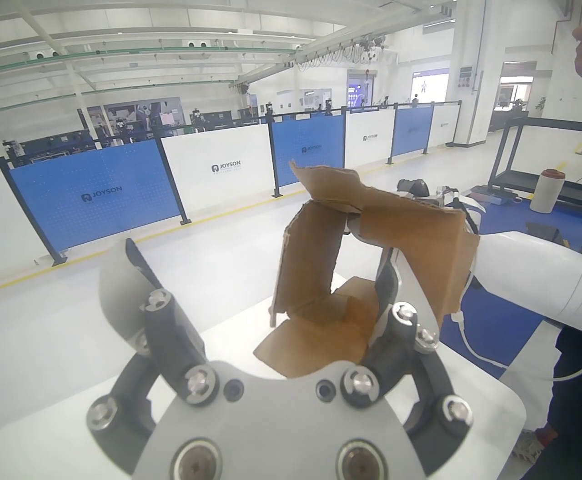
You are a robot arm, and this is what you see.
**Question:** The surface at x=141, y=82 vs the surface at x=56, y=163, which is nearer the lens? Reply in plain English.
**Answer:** Between the surface at x=141, y=82 and the surface at x=56, y=163, the lens is nearest to the surface at x=56, y=163.

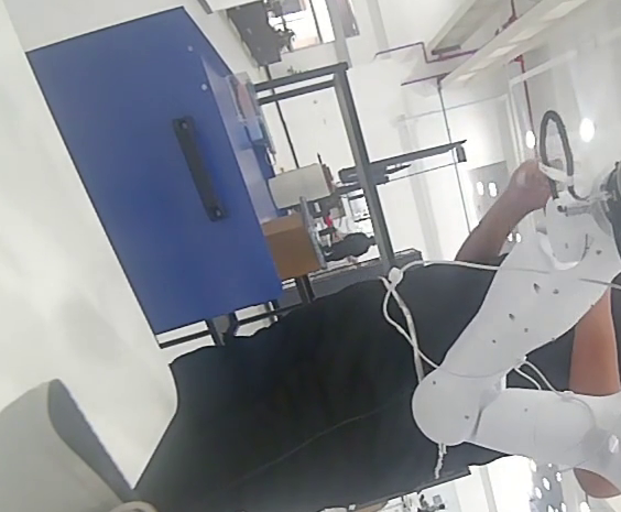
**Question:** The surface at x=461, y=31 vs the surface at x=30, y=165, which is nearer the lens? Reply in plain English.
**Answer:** Between the surface at x=461, y=31 and the surface at x=30, y=165, the lens is nearest to the surface at x=30, y=165.

